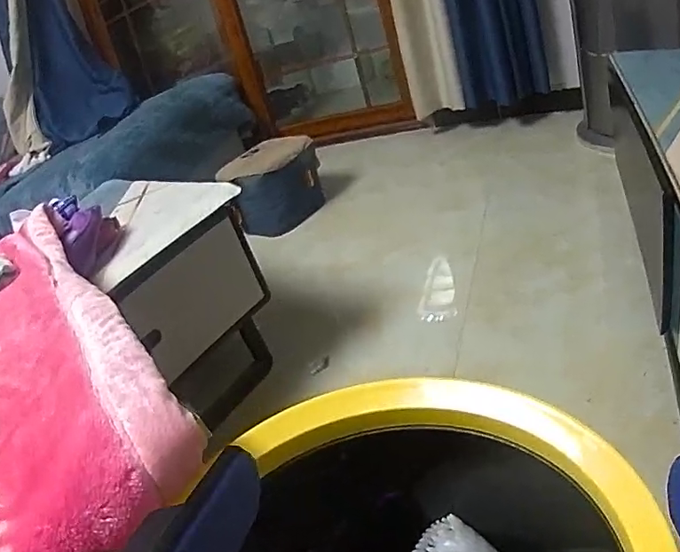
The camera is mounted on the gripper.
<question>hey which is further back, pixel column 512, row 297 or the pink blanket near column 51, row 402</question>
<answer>Pixel column 512, row 297</answer>
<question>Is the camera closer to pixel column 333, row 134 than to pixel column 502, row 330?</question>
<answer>No</answer>
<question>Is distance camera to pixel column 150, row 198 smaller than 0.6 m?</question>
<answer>No</answer>
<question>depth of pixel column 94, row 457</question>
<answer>0.265 m</answer>
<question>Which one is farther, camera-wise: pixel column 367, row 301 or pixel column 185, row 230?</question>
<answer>Pixel column 367, row 301</answer>
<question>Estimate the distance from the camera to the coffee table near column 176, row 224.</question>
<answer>0.969 m</answer>
